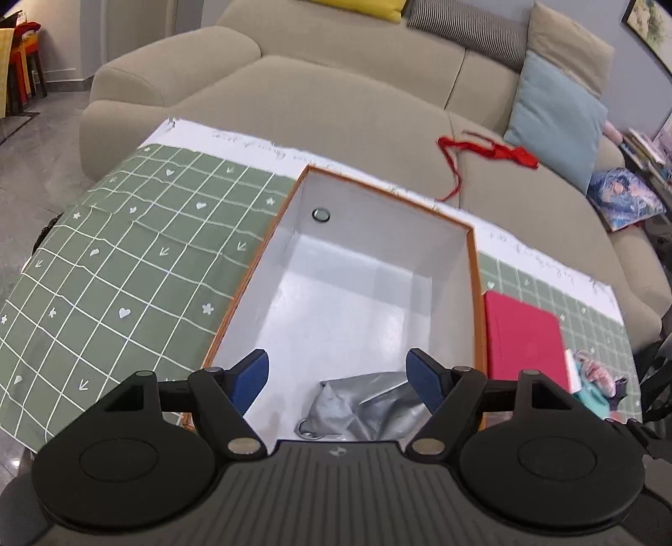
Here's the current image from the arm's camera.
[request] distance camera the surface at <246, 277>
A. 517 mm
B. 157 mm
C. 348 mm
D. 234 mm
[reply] D.
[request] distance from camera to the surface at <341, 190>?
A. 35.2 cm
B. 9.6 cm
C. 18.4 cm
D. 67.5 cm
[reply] A.
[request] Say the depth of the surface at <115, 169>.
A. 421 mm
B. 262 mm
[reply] A.
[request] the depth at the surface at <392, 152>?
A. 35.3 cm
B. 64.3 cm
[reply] B.
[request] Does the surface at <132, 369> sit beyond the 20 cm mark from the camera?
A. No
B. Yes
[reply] B.
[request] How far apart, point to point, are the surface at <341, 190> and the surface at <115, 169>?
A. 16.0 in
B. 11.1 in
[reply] A.
